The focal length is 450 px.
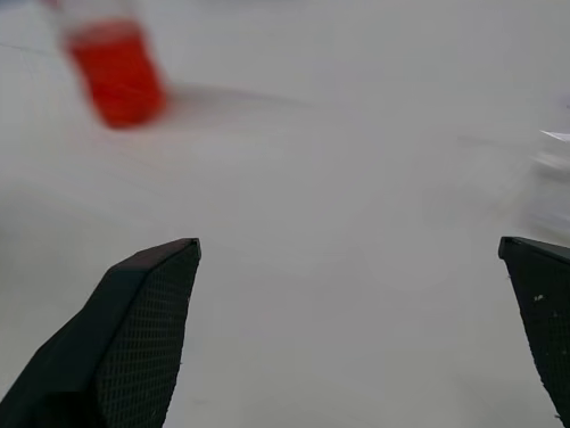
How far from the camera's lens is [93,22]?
12.42 inches

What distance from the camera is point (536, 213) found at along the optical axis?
0.821 feet

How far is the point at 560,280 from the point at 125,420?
0.08 m

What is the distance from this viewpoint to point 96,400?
5.8 cm

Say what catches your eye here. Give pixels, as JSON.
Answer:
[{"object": "bottle", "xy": [108, 60]}]

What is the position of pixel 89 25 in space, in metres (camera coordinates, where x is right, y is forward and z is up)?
(-0.136, 0.315, 0.131)

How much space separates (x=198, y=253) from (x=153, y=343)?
0.03 m

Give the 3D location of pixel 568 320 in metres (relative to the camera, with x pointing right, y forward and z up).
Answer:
(0.049, 0.075, -0.019)

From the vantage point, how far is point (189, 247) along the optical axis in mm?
98

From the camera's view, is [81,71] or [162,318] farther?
[81,71]

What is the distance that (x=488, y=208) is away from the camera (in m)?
0.26

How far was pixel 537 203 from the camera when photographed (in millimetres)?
257

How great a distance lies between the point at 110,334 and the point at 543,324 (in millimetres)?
76

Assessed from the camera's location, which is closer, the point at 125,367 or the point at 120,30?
the point at 125,367

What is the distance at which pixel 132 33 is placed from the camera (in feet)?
1.12

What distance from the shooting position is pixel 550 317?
3.19 inches

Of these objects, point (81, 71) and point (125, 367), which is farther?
point (81, 71)

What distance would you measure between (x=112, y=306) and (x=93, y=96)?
32.1 centimetres
